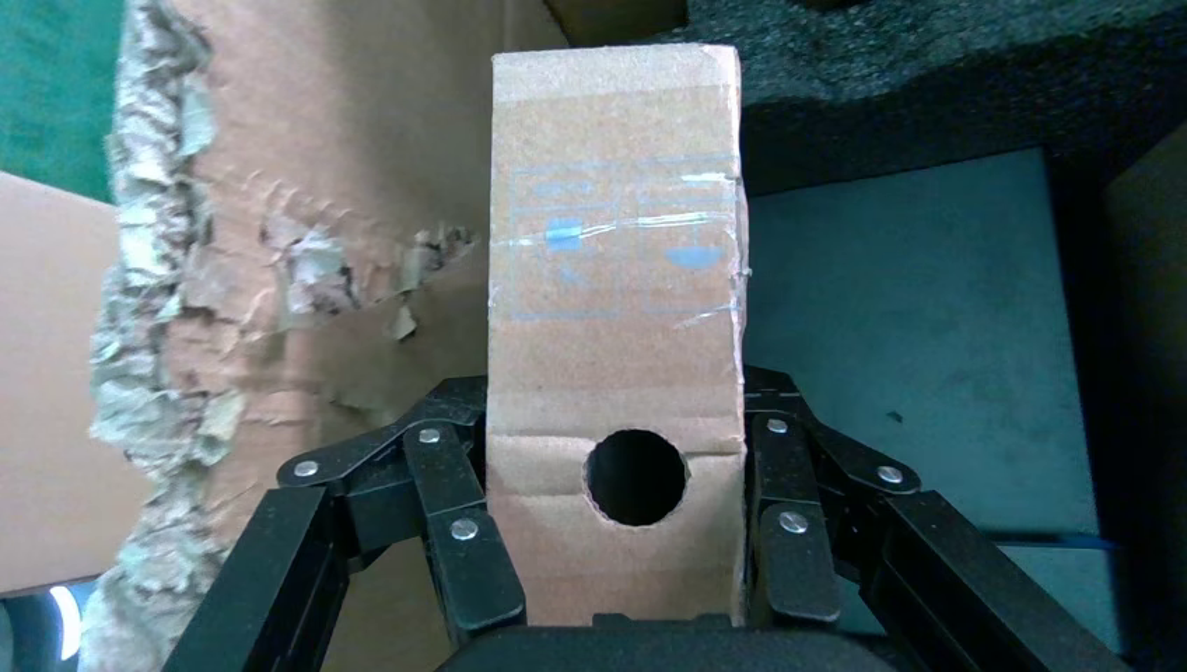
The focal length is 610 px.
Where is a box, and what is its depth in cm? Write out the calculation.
Position in the image: (570, 161)
Opposite edges: (491, 333), (741, 335)
Size in pixels = sqrt((741 - 491)**2 + (335 - 333)**2) = 250 px
True size ~ 5.0 cm
Distance = focal length * true size / size in pixels = 610 * 5.0 / 250 = 12.2 cm
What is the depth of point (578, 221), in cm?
12.4
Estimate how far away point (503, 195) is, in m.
0.127
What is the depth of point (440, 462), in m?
0.112
